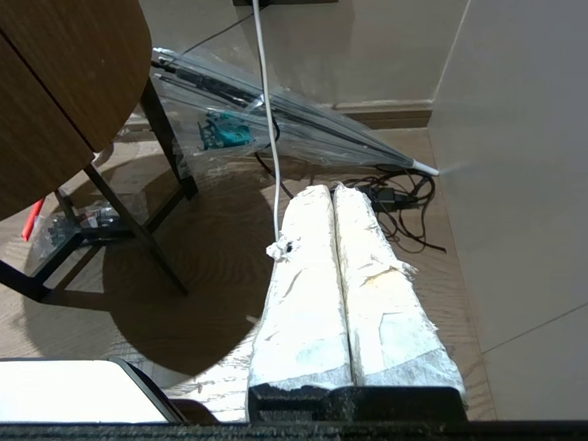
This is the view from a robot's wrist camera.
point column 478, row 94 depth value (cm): 61.3
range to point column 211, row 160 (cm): 76.8
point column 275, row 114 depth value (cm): 77.9
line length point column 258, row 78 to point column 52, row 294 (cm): 59.7
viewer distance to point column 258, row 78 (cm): 76.3
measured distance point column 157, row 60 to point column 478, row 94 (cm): 56.7
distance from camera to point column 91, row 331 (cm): 74.9
